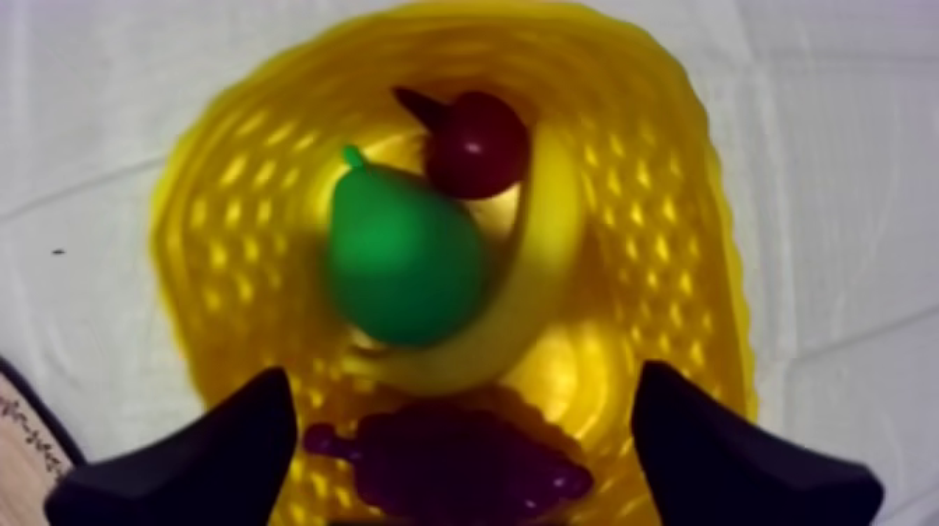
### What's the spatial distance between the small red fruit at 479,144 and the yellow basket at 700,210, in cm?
approximately 8.8 cm

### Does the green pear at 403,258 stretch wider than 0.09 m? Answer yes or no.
no

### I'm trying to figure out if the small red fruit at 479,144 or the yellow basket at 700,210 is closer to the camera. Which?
the yellow basket

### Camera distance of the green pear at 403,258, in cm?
approximately 20.1 cm

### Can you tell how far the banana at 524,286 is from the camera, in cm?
approximately 23.1 cm

